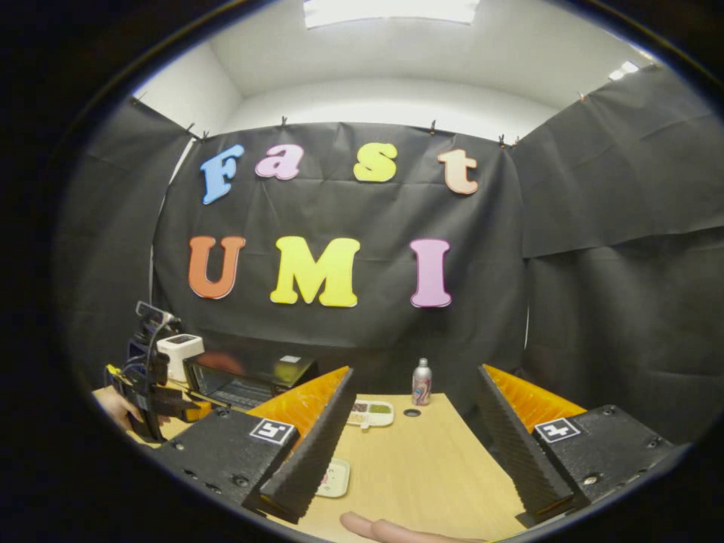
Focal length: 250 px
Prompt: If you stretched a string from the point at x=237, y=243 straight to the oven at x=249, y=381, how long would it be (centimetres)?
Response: 68.8 cm

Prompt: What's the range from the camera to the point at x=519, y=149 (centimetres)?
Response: 88.3 cm

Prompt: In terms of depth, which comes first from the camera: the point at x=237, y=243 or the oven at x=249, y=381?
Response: the oven at x=249, y=381

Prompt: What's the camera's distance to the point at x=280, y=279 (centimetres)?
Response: 95.5 cm

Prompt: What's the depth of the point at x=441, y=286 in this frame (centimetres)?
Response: 91.8 cm

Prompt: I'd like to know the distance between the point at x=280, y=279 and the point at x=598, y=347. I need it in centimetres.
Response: 117.6 cm

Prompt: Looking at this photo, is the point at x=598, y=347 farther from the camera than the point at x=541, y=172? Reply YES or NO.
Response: NO

